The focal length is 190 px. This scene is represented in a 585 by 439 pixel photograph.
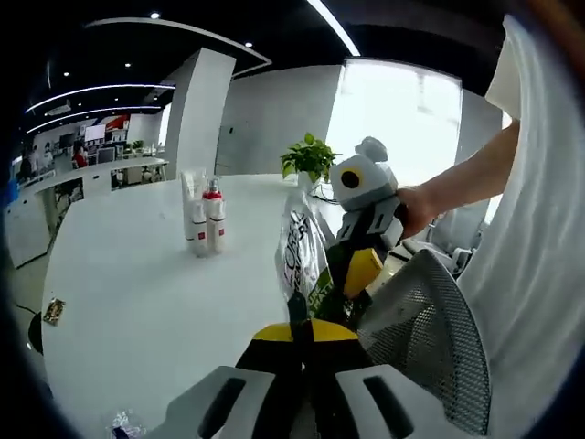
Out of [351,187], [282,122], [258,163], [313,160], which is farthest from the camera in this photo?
[258,163]

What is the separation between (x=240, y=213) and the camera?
2.110 feet

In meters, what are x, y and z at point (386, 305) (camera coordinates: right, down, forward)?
(0.117, 0.103, 0.236)

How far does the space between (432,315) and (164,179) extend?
2.822m

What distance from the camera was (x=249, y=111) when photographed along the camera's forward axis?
9.093 feet

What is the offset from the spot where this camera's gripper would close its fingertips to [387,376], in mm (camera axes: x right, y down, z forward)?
(33, 1, -75)

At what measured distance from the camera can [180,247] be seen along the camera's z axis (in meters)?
0.381

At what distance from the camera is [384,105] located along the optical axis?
1953 mm

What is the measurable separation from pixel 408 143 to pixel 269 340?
257.6 cm

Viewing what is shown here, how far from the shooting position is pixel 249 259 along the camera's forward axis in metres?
0.410

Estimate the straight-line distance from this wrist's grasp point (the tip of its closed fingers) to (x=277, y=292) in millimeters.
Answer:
221

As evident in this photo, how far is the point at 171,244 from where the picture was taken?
38.0cm

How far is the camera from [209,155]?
8.200ft

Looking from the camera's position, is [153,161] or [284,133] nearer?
[153,161]

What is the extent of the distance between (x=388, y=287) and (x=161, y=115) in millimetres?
6269

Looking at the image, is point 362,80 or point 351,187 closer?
point 351,187

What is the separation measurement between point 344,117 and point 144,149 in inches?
163.92

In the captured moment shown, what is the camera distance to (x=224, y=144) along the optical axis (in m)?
3.147

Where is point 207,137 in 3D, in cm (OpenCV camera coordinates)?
(-136.1, -135.4, 233.6)

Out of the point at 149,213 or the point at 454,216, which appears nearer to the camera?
the point at 149,213

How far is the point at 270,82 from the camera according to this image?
2499 mm

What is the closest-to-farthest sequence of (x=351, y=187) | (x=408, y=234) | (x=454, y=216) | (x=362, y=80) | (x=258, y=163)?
(x=351, y=187), (x=408, y=234), (x=454, y=216), (x=362, y=80), (x=258, y=163)

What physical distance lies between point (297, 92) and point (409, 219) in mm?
2974

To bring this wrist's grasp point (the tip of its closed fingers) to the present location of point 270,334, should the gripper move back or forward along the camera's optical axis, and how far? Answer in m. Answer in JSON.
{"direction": "back", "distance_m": 0.036}

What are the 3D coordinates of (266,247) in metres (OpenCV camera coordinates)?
(-0.087, 0.041, 0.471)

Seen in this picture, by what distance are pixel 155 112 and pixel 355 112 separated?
524.4 cm

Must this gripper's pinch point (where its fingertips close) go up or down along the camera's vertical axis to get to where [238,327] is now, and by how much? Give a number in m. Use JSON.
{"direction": "down", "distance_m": 0.089}
